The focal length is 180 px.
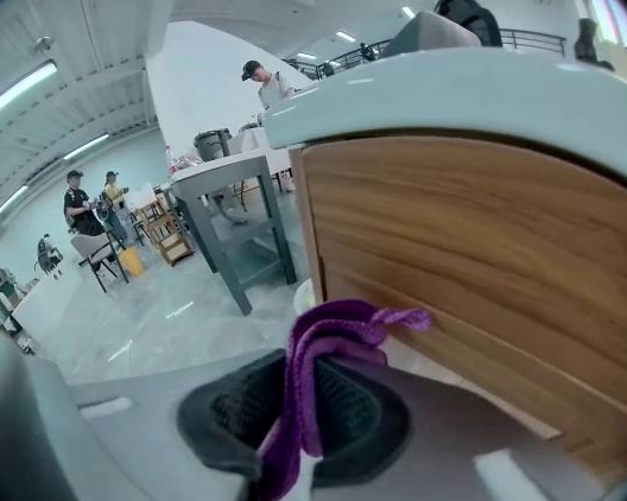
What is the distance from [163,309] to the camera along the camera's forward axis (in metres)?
1.071

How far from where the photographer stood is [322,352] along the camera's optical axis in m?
0.095

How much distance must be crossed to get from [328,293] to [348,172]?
103 mm

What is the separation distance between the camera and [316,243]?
5.28 inches

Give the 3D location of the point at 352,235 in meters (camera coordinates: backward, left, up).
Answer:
(-0.108, -0.023, 0.009)

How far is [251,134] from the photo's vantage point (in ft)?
3.898

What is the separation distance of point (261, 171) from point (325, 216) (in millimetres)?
780

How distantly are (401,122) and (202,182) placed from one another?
751 millimetres

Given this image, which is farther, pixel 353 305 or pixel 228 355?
pixel 228 355

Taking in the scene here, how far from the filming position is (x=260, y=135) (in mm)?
1232

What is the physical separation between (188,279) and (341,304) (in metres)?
1.693

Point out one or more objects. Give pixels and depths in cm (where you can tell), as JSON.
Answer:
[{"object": "sink cabinet", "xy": [488, 266]}, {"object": "purple cloth", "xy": [301, 388], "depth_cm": 8.3}]

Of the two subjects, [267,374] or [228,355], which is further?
[228,355]

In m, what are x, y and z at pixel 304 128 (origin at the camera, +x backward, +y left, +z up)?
(-0.092, 0.004, 0.069)

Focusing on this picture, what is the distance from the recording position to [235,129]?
2.734 metres

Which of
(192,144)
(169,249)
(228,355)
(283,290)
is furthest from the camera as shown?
(192,144)

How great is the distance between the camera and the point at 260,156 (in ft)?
2.449

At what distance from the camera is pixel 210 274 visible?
53.75 inches
